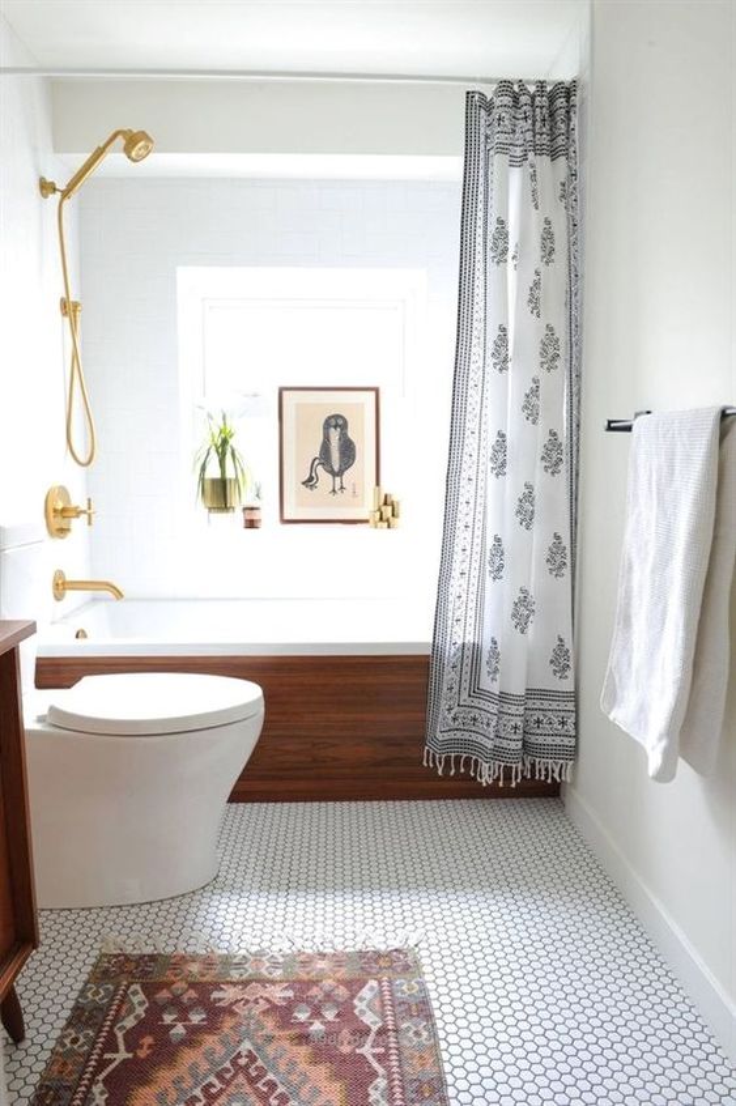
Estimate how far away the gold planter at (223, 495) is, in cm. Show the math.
Edge pixels: (201, 494), (240, 494)
True span ≈ 16.4 cm
Span in the image = 240 − 201 = 39 px
Focal length ≈ 890 px
Distance = focal length × true span ÷ span in the image = 890 × 16.4 ÷ 39 = 374.3 cm
